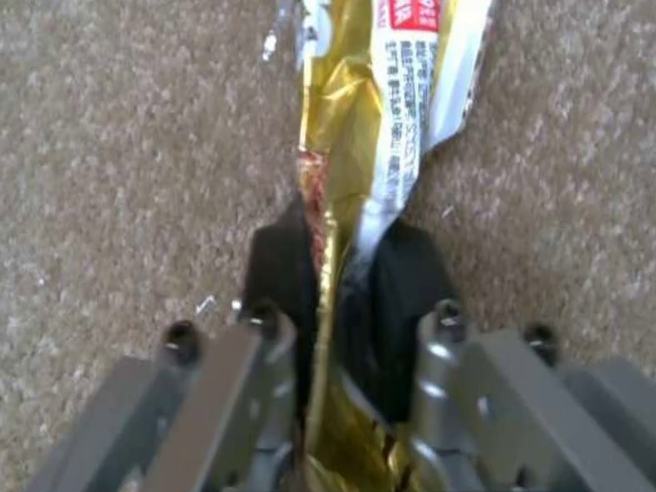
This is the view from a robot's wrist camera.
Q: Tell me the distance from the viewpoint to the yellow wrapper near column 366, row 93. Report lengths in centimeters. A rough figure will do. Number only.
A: 10
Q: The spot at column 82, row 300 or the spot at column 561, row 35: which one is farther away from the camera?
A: spot at column 561, row 35
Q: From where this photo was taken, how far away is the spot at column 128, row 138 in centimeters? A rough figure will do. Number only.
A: 13
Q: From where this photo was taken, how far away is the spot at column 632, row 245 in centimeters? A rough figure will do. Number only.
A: 13
